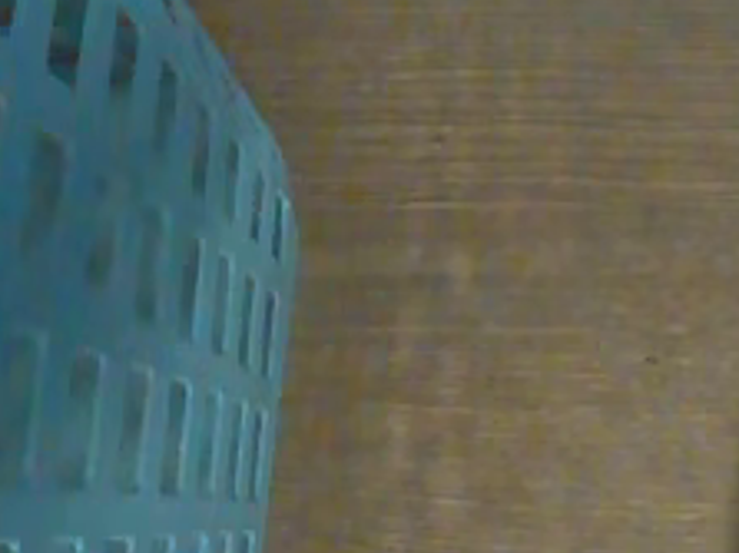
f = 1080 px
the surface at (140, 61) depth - 25.3 centimeters
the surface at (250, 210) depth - 34.2 centimeters
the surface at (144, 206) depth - 25.9 centimeters
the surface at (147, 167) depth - 26.1 centimeters
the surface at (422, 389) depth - 37.5 centimeters
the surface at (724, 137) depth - 36.6 centimeters
